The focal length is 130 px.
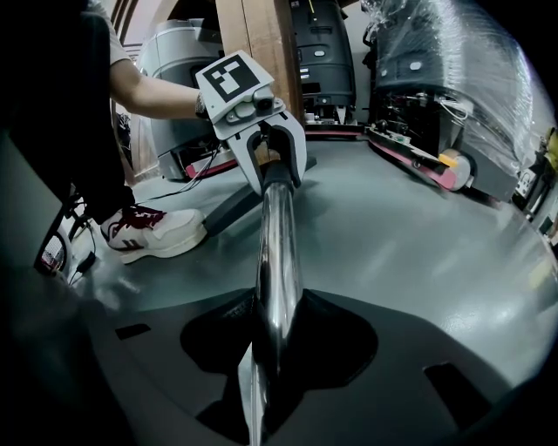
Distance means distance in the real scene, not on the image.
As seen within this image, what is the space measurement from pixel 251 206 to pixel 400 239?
0.832 ft

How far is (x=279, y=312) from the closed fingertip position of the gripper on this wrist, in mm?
31

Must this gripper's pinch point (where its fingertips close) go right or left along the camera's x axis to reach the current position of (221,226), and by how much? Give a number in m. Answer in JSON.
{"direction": "left", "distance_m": 0.090}

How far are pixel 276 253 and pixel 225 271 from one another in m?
0.12

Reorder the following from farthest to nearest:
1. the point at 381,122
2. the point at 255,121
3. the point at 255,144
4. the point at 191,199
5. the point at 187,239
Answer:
the point at 381,122
the point at 191,199
the point at 187,239
the point at 255,144
the point at 255,121

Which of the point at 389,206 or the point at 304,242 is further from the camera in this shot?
the point at 389,206

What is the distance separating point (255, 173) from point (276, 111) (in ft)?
0.32

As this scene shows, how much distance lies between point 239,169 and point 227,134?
0.37 m

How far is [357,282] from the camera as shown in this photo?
14.4cm

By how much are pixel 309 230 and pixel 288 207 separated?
0.10m

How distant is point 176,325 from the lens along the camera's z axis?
39 millimetres

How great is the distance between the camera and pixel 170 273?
18.4 cm

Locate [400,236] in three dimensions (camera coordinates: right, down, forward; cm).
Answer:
(20.6, 2.1, 17.9)

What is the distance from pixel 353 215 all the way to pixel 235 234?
0.731 ft

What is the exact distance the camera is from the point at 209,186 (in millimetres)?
420

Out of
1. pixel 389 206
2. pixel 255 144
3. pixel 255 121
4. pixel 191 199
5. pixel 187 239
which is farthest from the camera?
pixel 191 199

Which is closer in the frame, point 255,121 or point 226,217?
point 255,121

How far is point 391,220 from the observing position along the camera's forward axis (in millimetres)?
207

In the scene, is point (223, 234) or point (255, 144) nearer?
point (255, 144)

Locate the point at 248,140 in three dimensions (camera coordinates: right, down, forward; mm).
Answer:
(-44, -116, 161)

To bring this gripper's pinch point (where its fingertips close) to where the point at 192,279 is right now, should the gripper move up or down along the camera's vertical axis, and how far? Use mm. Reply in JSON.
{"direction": "down", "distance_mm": 32}

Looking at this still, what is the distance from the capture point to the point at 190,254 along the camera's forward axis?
0.692ft

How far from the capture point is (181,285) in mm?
167

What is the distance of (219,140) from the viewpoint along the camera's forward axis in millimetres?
160

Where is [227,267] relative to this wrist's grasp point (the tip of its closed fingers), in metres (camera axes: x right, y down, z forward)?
(-0.071, 0.012, 0.078)

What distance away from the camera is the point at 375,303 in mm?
121

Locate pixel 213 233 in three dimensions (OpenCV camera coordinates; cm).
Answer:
(-11.3, 1.4, 20.9)
